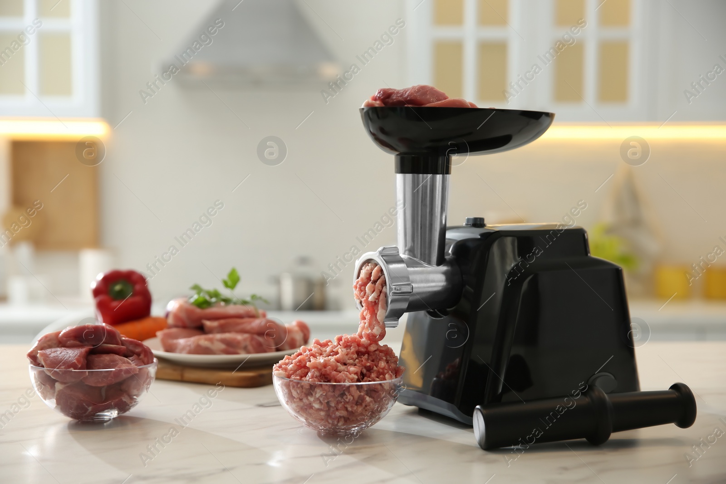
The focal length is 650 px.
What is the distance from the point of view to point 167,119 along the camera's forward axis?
2.90 m

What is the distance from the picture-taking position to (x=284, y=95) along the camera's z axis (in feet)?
9.59

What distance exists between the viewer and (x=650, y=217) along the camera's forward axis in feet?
9.48

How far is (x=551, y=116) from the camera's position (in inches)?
34.5

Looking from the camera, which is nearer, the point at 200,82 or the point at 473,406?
the point at 473,406

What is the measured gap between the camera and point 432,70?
2609mm

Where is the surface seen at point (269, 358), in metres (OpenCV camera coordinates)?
(-0.16, 0.19, 1.09)

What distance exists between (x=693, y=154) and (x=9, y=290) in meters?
3.05

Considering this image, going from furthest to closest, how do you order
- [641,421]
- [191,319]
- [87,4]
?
[87,4] → [191,319] → [641,421]

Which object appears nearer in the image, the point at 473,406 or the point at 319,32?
the point at 473,406

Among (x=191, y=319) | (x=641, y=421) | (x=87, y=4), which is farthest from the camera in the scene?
(x=87, y=4)

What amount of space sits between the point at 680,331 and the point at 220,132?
2053 millimetres

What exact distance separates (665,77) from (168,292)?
2.34 m

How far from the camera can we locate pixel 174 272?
2941mm

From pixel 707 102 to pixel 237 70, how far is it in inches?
76.2

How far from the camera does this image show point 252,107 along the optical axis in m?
2.92

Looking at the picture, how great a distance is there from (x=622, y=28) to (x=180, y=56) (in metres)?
1.76

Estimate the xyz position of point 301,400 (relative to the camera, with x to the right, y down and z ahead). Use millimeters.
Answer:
(-70, 182, 749)

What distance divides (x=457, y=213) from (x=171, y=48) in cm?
148

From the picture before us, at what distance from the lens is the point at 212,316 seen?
114 cm

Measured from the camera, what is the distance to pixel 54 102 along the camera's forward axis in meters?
2.59

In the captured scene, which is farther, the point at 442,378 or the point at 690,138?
the point at 690,138

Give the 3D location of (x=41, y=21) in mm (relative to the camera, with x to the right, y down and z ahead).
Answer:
(-1285, -880, 2594)
